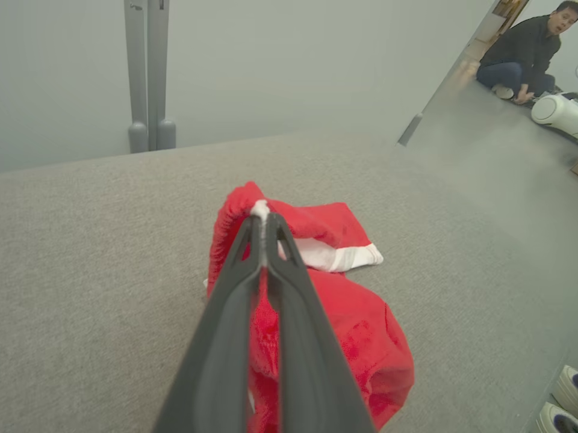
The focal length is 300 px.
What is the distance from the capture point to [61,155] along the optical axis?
0.557 m

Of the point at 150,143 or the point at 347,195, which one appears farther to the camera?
the point at 150,143

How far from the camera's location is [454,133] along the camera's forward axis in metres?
2.034

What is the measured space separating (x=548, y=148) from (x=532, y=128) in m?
0.313

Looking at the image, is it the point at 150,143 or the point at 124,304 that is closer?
the point at 124,304

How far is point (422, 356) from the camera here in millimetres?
310

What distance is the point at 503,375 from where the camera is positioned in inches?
13.39

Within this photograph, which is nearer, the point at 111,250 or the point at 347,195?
the point at 111,250

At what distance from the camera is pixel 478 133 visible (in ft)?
7.131

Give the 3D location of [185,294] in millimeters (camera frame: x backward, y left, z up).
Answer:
(-260, 94, -71)

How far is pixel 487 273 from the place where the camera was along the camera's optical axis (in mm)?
436

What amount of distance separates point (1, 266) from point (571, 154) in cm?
336.4

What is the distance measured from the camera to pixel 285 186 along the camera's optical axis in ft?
1.354

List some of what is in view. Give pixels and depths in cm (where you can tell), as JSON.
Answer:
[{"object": "person", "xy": [525, 54]}, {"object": "white machine", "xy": [562, 113], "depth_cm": 262.4}]

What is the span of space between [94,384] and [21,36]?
53.1cm

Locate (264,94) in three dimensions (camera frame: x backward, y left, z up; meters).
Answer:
(-0.759, 0.065, 0.320)

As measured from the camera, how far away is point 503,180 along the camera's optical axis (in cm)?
178.8

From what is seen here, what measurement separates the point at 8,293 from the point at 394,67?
1086 mm
